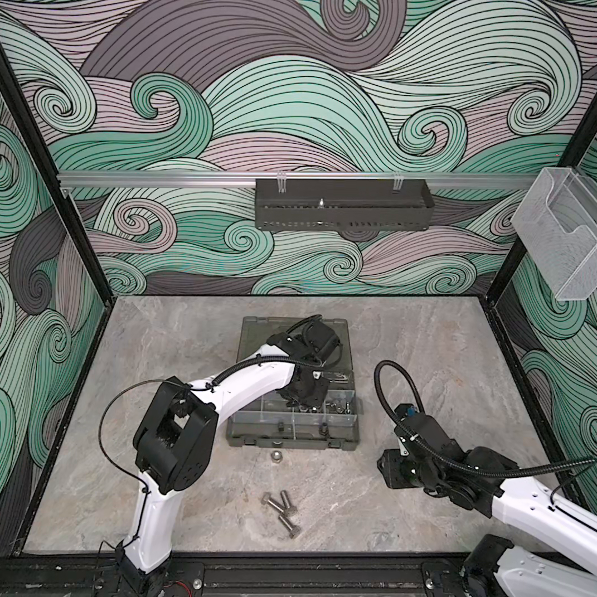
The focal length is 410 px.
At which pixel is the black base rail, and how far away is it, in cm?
(11, 576), 76.9 cm
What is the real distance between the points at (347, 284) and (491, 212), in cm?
42.7
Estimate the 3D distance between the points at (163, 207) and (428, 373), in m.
0.817
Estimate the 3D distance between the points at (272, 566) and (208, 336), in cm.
60.0
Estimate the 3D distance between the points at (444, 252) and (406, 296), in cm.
17.0
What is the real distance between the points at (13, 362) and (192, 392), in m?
0.546
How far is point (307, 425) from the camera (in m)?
0.956
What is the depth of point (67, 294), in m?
1.062
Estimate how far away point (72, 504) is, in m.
0.847
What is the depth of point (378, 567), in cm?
78.0
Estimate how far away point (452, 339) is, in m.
1.138
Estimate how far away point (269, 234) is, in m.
1.118
